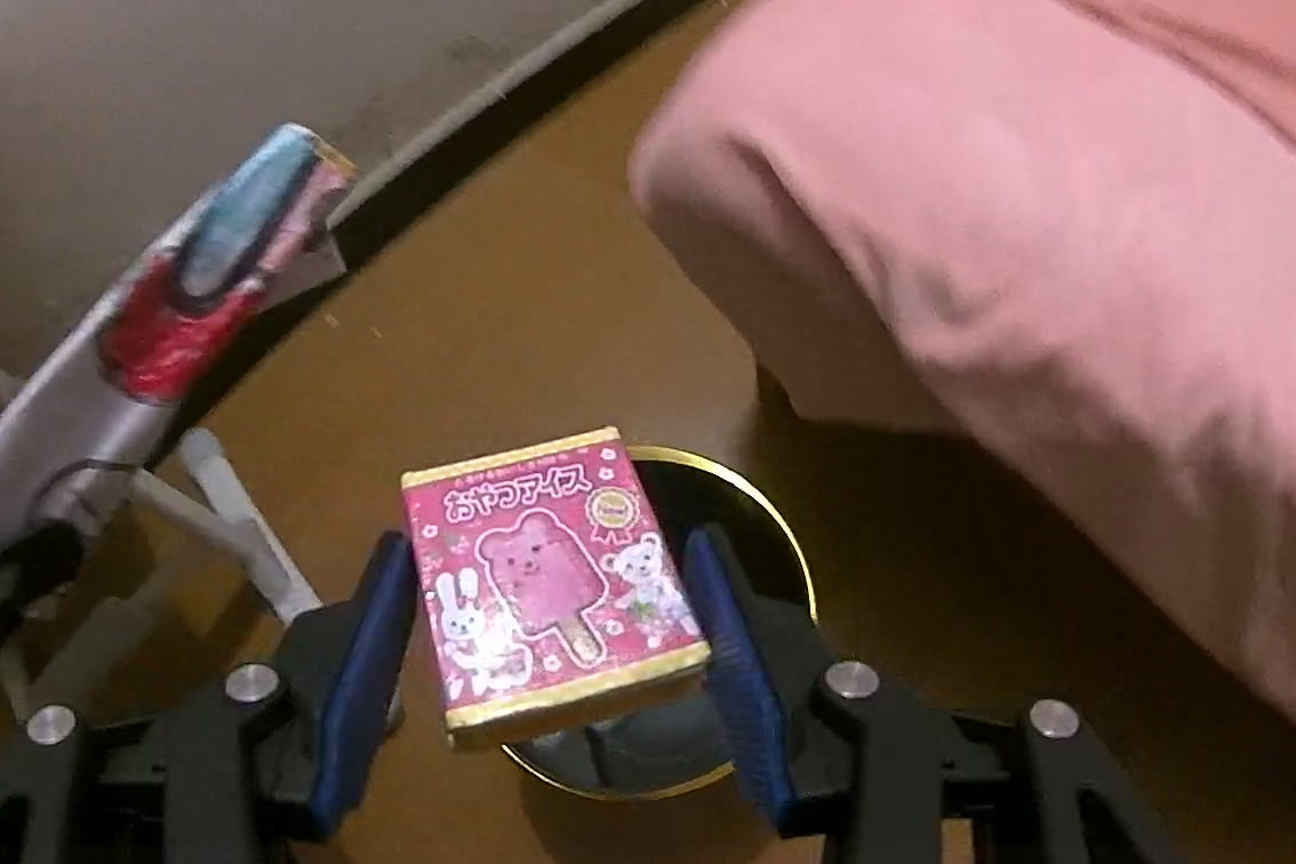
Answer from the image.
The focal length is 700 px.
Query: For my lab report, what is the width of the pink ice-cream box seen at column 550, row 580 (centimeters)?
Result: 3.7 cm
Query: Estimate depth: the pink bed seen at column 1121, row 180. Give it in centimeters.
Result: 28.2 cm
Query: What is the distance between the camera and the bin seen at column 761, row 517 (centimeters)?
Result: 42.4 cm
